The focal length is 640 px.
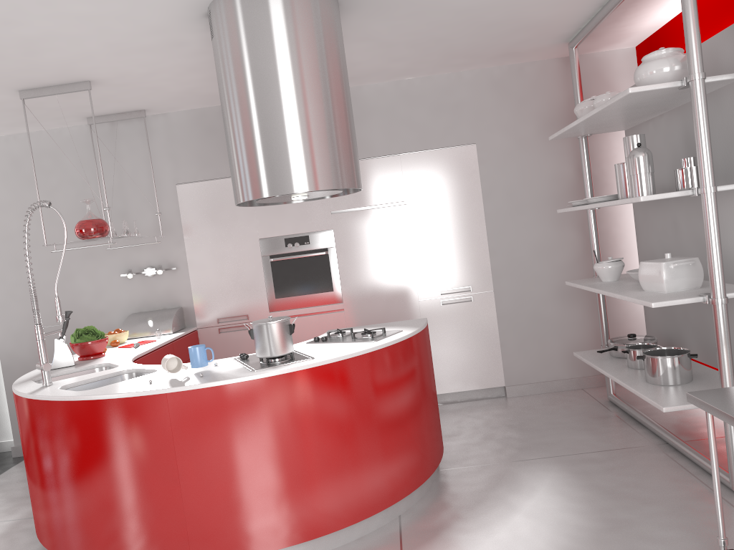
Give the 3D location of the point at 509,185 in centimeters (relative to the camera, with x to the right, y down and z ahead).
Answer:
(112, -71, 499)

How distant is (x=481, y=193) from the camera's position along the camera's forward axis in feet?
16.4

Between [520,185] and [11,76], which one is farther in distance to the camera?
[520,185]

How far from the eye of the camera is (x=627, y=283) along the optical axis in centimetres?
388

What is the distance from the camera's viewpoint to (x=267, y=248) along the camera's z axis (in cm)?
508

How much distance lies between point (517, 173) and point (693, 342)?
5.96ft

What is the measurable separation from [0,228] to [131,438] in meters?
3.26

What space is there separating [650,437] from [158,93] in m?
3.93

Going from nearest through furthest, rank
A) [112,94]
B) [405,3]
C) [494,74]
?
1. [405,3]
2. [112,94]
3. [494,74]

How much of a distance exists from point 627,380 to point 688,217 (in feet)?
3.44

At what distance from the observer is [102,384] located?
10.8 ft

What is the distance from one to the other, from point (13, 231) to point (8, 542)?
2597 millimetres

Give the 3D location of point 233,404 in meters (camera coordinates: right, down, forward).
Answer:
(-0.58, 0.56, 2.74)

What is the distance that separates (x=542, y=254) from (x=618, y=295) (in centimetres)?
157

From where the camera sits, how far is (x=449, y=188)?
5007mm

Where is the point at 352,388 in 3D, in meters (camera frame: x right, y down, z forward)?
(-0.07, 0.53, 2.97)

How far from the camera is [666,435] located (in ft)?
12.0

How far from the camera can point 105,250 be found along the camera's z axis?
16.8 ft

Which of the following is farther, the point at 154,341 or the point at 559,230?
the point at 559,230

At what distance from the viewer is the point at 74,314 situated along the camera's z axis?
5158mm

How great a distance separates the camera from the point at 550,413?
453 cm

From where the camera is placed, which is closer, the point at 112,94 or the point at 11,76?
the point at 11,76

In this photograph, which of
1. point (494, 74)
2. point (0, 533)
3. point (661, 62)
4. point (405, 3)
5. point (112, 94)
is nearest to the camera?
point (661, 62)
